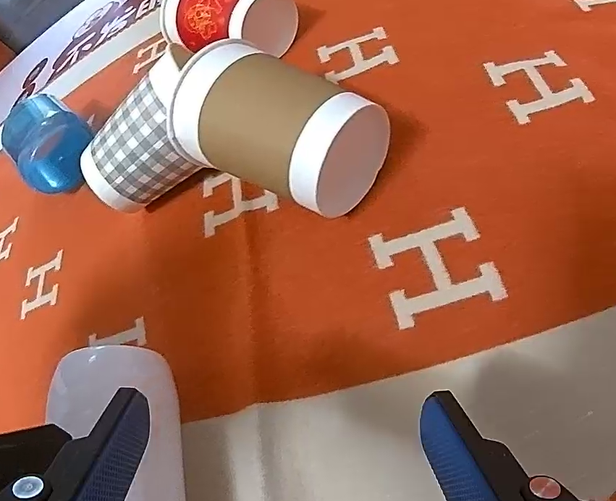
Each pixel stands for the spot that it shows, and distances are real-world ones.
point-to-point distance the spot at pixel (388, 140)–the spot at pixel (171, 277): 13.5 centimetres
point-to-point distance the spot at pixel (507, 106)–the spot at pixel (97, 295): 26.0 centimetres
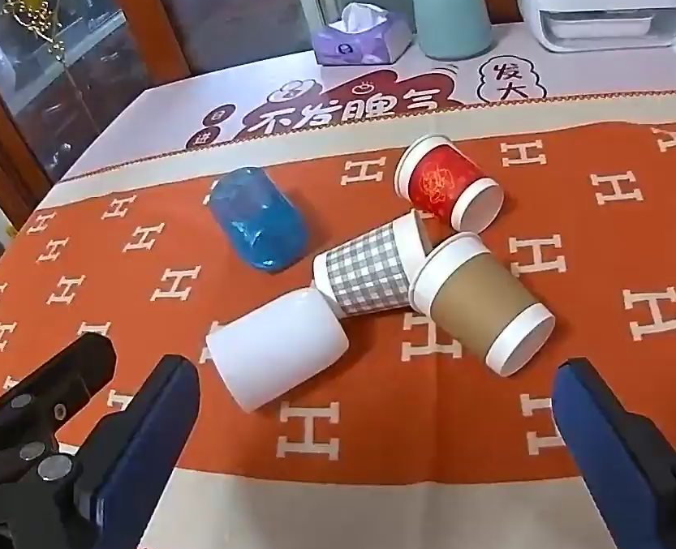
point-to-point distance the spot at pixel (174, 229)–the spot at pixel (510, 468): 45.0 centimetres
point-to-point distance the spot at pixel (497, 159)–the spot at pixel (364, 280): 23.5 centimetres
